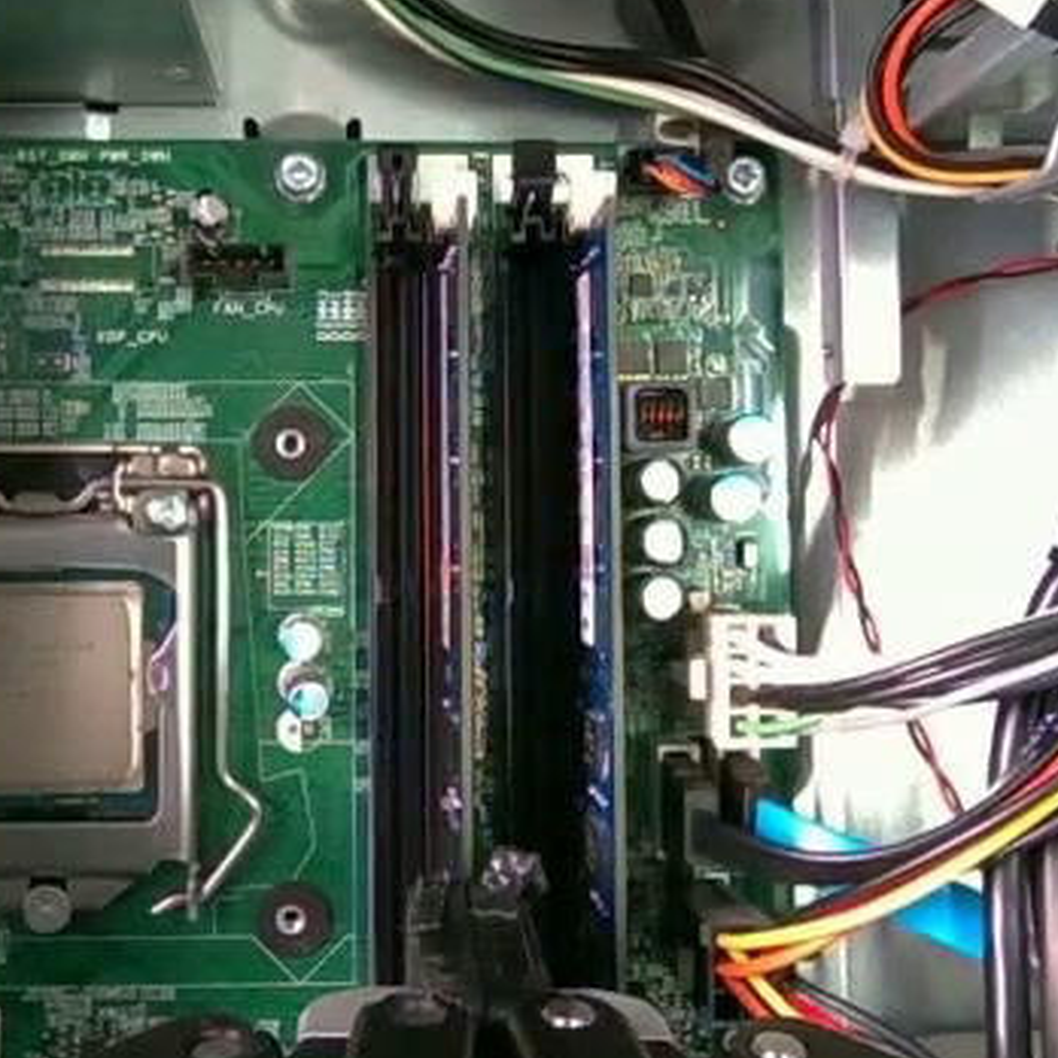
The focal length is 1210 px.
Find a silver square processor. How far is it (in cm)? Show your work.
Pixel: (47, 658)
Edge pixels: (43, 585), (47, 795)
Apparent size = sqrt((47 - 43)^2 + (795 - 585)^2) = 210 px
Actual size: about 3.2 cm
Distance = focal length * actual size / apparent size = 1210 * 3.2 / 210 = 18.4 cm
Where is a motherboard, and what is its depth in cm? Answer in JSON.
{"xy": [7, 582], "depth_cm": 18.6}
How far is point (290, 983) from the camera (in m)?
0.188
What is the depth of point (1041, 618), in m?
0.145
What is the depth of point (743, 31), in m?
0.209
